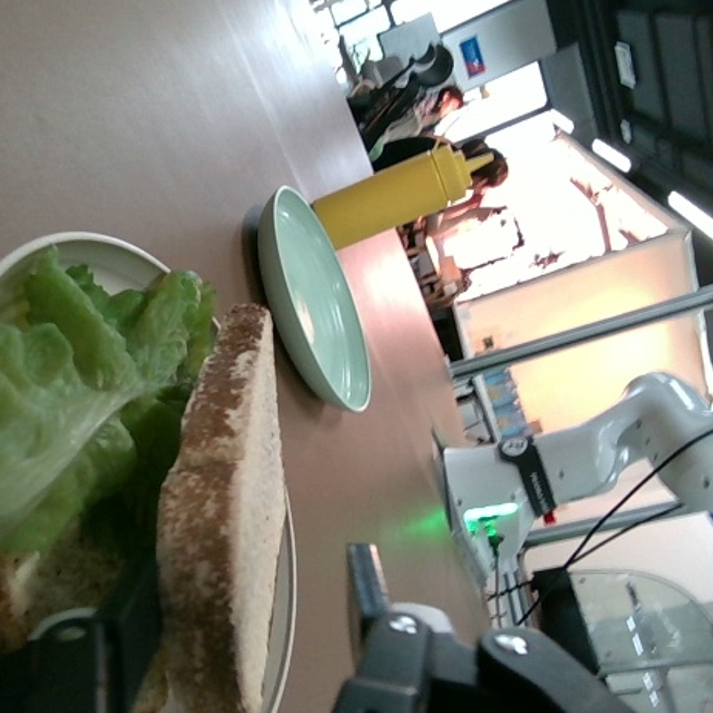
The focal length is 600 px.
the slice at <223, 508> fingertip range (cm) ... 3.6
